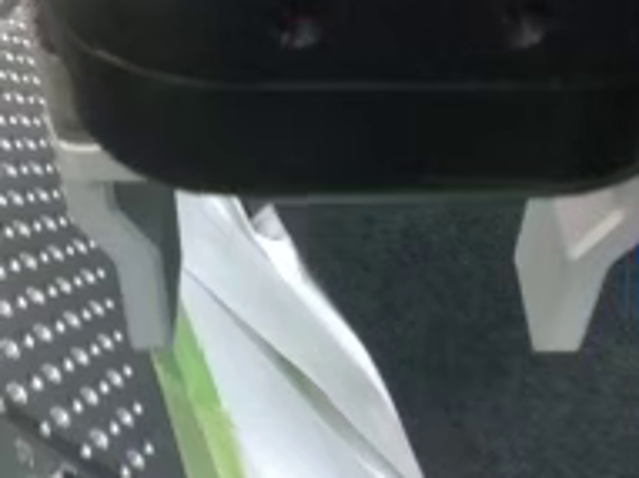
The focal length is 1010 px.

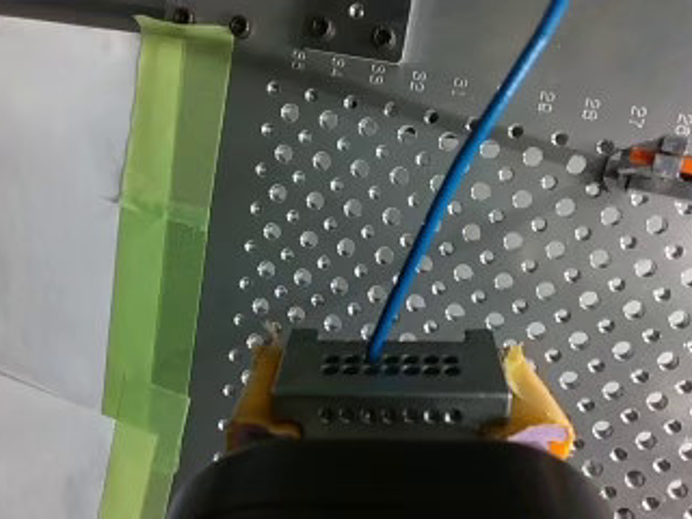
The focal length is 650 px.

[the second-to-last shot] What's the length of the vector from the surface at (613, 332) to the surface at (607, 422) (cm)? 8.1 cm
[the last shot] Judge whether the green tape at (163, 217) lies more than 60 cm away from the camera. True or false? false
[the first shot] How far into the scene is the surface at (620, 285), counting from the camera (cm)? Maybe 81.2 cm.
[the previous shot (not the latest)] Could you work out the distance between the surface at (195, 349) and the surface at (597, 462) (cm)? Best guess: 35.9 cm.
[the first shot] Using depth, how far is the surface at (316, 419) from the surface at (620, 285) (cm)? About 32.3 cm, straight-line.
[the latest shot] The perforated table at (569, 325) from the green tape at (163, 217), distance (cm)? Best guess: 21.5 cm.
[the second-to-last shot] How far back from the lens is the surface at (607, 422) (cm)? Approximately 73.9 cm.
